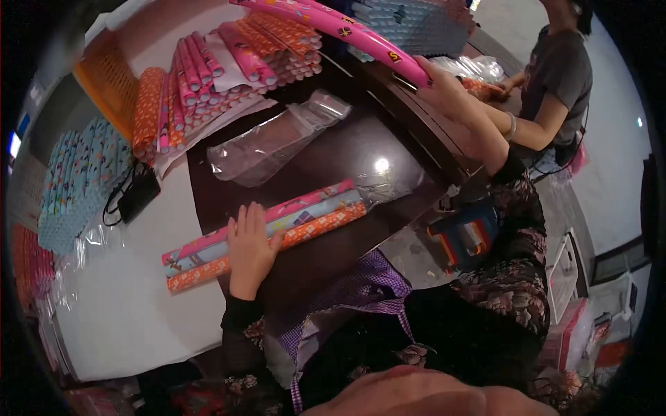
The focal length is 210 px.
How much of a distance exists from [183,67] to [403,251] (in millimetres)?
1352

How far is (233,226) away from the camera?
0.38 metres

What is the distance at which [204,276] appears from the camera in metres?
0.36

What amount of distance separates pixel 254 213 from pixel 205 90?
328 mm

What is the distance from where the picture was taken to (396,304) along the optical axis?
29.4 cm

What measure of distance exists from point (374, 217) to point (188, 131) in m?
0.58

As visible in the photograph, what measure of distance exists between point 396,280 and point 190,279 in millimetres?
508

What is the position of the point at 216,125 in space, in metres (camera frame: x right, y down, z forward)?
(-0.322, -0.231, 0.497)

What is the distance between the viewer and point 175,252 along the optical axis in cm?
36.0

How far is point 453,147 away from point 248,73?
1.720 ft

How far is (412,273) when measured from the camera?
1187 millimetres

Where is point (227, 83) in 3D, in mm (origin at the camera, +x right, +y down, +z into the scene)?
(-234, -280, 372)

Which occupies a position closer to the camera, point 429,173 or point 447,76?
point 447,76

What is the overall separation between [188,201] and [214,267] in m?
0.26

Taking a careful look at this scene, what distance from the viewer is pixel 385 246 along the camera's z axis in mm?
1251

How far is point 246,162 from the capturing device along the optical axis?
0.47 metres

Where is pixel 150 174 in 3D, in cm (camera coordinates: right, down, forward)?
(-50.2, -9.5, 42.3)

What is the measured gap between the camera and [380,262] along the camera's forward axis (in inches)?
23.43

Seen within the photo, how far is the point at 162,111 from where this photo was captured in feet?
1.48
